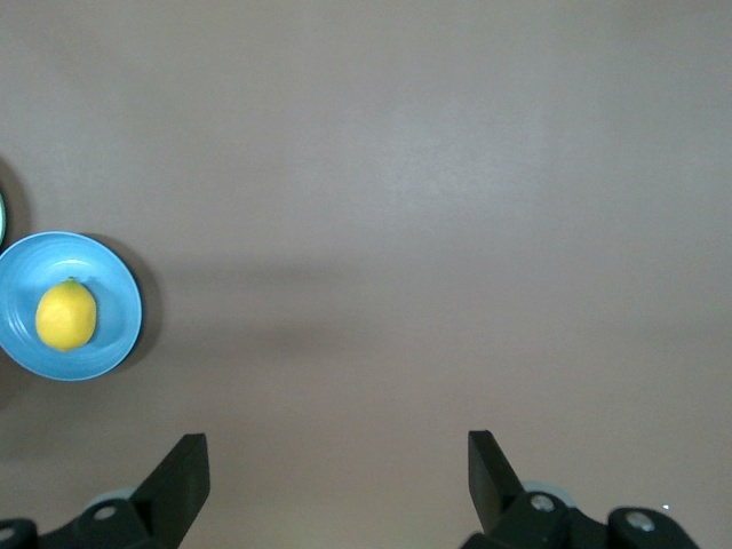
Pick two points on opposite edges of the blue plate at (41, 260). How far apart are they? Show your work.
Actual span: about 19.5 cm
Edges: (70, 233), (70, 380)
Span in the image = 380 - 233 = 147 px
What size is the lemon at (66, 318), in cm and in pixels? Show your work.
Actual span: about 7.8 cm
Edges: (51, 288), (80, 345)
Span in the image = sqrt((80 - 51)^2 + (345 - 288)^2) = 64 px
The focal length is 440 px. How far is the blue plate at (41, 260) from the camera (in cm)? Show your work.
Depth = focal length * actual span / span in the image = 440 * 19.5 / 147 = 58.4 cm
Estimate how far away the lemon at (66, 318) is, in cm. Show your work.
Depth = focal length * actual span / span in the image = 440 * 7.8 / 64 = 53.6 cm
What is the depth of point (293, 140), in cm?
56.8
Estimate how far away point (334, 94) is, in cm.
56.1
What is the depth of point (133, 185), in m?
0.57
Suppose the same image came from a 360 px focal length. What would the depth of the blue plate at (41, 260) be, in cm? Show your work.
Depth = focal length * actual span / span in the image = 360 * 19.5 / 147 = 47.8 cm
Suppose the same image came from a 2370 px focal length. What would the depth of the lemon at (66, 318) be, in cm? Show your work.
Depth = focal length * actual span / span in the image = 2370 * 7.8 / 64 = 288.8 cm
